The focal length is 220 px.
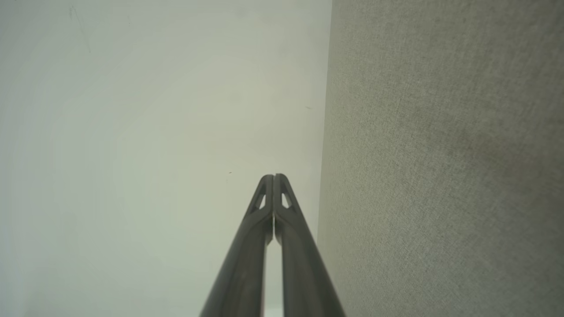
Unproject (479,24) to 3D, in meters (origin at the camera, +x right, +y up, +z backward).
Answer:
(0.108, 0.083, -0.111)

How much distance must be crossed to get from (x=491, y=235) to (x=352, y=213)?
20.1 cm

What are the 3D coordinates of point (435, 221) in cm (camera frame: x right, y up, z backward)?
(11.5, -3.4, -15.9)

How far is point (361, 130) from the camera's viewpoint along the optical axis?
0.866 ft

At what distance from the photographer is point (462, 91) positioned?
127 millimetres

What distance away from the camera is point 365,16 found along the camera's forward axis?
0.232 m

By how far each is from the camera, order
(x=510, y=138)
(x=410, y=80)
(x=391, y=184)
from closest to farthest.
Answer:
(x=510, y=138) → (x=410, y=80) → (x=391, y=184)

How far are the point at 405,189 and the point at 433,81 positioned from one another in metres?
0.089

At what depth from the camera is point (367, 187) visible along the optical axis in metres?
0.261

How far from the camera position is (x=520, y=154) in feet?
0.331

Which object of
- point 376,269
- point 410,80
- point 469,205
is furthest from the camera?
point 376,269

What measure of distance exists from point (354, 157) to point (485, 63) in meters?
0.185

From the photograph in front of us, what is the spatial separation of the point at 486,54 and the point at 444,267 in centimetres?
14.0

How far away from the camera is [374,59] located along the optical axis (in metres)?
0.221

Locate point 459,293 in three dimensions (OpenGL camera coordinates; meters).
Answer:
(0.122, -0.082, -0.143)

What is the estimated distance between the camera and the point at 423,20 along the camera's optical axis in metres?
0.149

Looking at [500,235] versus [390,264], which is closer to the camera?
[500,235]

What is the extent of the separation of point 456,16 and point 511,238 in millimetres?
132

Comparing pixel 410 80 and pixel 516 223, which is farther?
pixel 410 80

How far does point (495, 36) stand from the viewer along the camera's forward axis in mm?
104

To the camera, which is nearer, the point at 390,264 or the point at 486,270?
the point at 486,270

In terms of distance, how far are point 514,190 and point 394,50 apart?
14.5 cm

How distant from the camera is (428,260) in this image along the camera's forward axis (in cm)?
16.9
